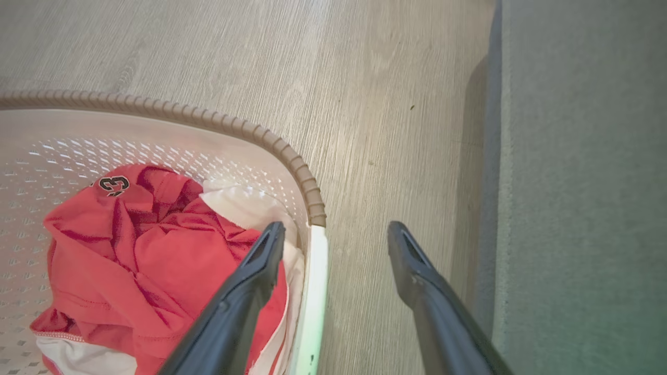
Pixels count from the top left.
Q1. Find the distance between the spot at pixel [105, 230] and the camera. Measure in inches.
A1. approx. 8.4 inches

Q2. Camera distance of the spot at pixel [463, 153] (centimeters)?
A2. approx. 33.5 centimeters

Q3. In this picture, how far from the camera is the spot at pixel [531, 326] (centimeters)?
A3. approx. 13.7 centimeters

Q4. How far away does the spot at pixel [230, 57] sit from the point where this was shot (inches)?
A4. approx. 15.5 inches

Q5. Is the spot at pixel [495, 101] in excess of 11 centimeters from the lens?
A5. yes

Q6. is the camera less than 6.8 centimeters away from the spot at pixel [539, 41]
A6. no

